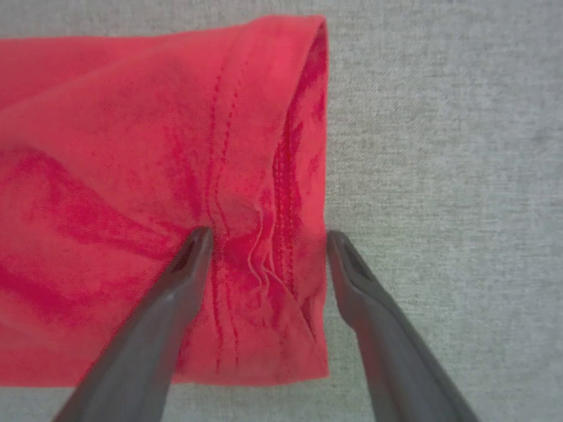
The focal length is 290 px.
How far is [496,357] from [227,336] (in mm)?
98

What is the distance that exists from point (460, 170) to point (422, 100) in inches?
1.04

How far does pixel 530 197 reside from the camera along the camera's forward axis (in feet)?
0.33

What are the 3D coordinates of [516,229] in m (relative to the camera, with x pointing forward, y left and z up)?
(0.102, -0.080, -0.006)

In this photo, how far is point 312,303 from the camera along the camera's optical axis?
0.11 m

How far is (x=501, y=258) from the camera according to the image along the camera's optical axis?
103 millimetres

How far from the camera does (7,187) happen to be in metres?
0.10

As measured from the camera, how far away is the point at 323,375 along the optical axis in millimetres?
108

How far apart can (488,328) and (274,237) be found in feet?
0.27

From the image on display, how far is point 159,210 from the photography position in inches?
3.96

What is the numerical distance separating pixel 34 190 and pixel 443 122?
0.15 meters

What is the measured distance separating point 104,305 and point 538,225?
156mm

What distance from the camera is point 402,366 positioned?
0.207ft

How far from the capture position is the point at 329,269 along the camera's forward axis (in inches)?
4.08

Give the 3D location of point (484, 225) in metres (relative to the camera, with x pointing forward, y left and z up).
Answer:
(0.102, -0.069, -0.005)

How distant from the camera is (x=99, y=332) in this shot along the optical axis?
10.1 centimetres

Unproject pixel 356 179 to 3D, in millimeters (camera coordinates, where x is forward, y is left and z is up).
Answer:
(99, -25, 11)

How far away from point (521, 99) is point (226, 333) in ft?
0.42
